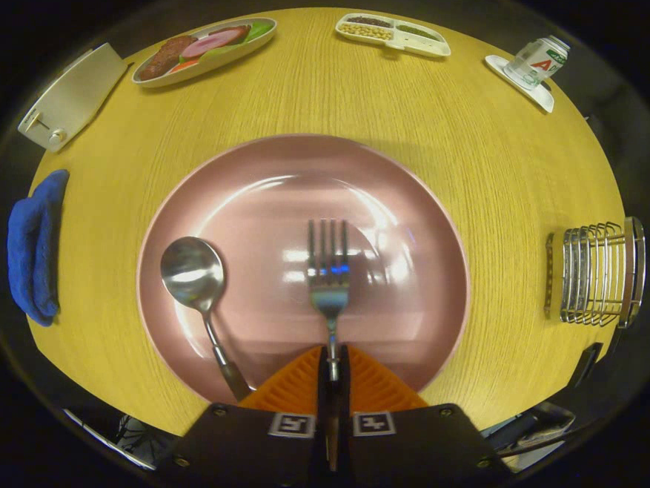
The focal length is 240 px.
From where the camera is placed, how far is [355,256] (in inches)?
5.73

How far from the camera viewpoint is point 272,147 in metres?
0.14

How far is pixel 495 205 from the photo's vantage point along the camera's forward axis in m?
0.16

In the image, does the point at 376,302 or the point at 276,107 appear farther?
the point at 276,107

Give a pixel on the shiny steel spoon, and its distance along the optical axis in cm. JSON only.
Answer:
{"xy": [195, 275], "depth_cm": 13.2}

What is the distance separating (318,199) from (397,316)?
0.10 meters

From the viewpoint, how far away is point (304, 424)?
56 millimetres

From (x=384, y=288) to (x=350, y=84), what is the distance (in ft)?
0.70

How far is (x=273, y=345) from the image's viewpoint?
136 mm

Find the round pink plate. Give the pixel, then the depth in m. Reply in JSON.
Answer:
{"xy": [273, 170], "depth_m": 0.145}

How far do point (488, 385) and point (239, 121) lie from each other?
1.132 ft

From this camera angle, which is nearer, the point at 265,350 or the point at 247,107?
the point at 265,350

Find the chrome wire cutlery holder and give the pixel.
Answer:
(599, 275)

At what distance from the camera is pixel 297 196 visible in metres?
0.15

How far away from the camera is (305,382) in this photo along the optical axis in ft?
0.31

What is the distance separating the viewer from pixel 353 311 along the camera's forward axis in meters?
0.14

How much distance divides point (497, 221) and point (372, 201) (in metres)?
0.12

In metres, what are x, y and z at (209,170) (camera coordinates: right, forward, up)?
(-0.073, 0.131, 0.053)

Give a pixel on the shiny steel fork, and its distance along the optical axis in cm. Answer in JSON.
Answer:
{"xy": [328, 275], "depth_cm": 14.0}

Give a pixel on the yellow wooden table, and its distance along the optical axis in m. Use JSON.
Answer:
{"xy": [488, 149], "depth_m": 0.172}

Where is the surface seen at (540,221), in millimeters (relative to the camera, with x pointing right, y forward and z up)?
(216, 164, 28)

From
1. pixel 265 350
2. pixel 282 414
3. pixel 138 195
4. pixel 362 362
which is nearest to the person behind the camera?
pixel 282 414
